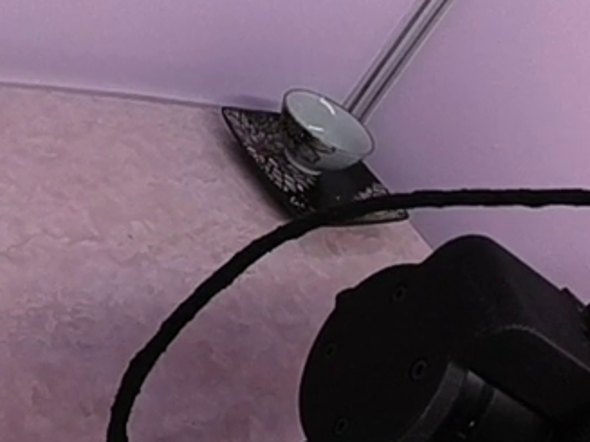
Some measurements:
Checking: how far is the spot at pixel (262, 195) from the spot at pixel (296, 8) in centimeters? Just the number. 25.9
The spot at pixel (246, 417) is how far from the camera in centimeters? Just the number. 43.2
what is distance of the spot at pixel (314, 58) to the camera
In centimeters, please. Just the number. 85.2
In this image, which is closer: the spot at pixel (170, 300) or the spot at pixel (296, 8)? spot at pixel (170, 300)
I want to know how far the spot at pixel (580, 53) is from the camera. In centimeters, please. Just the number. 73.0
